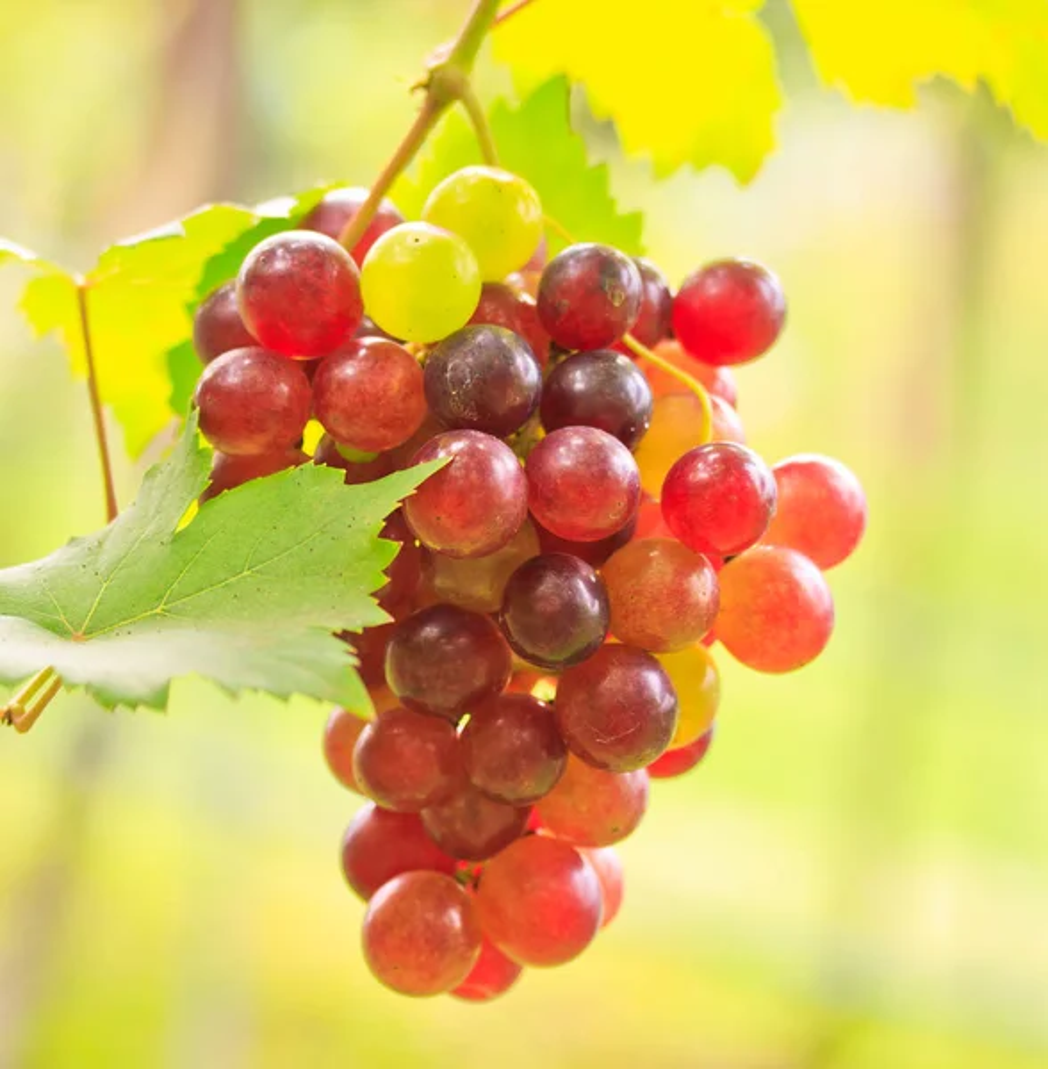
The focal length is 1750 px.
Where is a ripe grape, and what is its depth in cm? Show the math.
Pixel: (539, 902)
Edge pixels: (514, 843), (565, 961)
Span in the image = √((565 - 514)² + (961 - 843)²) = 129 px
Real span ≈ 2.0 cm
Distance = focal length · real span / span in the image = 1750 · 2.0 / 129 = 27.1 cm
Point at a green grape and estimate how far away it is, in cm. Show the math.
Pixel: (489, 216)
Edge pixels: (444, 179), (533, 252)
Span in the image = √((533 - 444)² + (252 - 179)²) = 115 px
Real span ≈ 1.8 cm
Distance = focal length · real span / span in the image = 1750 · 1.8 / 115 = 27.4 cm
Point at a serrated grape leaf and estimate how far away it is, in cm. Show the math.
Pixel: (535, 161)
Edge pixels: (433, 136), (642, 218)
Span in the image = √((642 - 433)² + (218 - 136)²) = 225 px
Real span ≈ 4.0 cm
Distance = focal length · real span / span in the image = 1750 · 4.0 / 225 = 31.1 cm
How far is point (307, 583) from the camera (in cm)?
23.9
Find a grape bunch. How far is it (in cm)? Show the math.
Pixel: (523, 546)
Edge pixels: (480, 168), (565, 959)
Span in the image = √((565 - 480)² + (959 - 168)²) = 796 px
Real span ≈ 11.9 cm
Distance = focal length · real span / span in the image = 1750 · 11.9 / 796 = 26.2 cm
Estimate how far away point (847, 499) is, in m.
0.284
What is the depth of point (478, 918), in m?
0.279
